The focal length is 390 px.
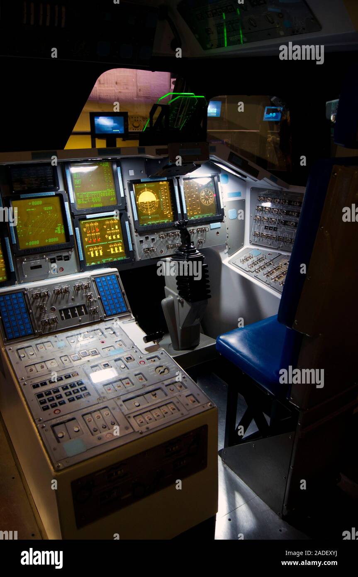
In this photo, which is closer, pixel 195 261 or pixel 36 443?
pixel 36 443

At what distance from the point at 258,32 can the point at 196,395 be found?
7.92 ft

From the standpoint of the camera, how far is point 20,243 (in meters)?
2.38

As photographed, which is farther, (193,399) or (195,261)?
(195,261)

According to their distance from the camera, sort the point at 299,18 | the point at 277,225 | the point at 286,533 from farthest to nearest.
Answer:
the point at 277,225 → the point at 299,18 → the point at 286,533

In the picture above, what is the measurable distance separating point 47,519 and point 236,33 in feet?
10.2

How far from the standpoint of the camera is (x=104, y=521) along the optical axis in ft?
4.72

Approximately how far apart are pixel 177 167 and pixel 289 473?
78.7 inches

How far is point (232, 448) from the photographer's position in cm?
227

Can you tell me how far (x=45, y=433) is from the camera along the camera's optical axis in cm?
147

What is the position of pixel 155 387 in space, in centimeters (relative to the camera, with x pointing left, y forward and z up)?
(11, 175, -45)

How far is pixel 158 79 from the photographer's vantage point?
16.1 feet

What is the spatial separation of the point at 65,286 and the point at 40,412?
0.94 metres

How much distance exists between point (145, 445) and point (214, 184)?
2288mm

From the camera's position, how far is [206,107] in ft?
10.3

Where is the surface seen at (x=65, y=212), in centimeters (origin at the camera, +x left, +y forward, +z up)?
(74, 252, 50)

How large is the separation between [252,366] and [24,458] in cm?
123

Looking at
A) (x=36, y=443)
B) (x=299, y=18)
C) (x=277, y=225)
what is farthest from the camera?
(x=277, y=225)

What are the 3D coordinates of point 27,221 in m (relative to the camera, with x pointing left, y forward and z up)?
(0.95, 2.41, 0.42)

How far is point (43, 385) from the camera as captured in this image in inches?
68.1

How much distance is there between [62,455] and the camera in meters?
1.38

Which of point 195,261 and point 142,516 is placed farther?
point 195,261

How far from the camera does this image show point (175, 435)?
5.08ft
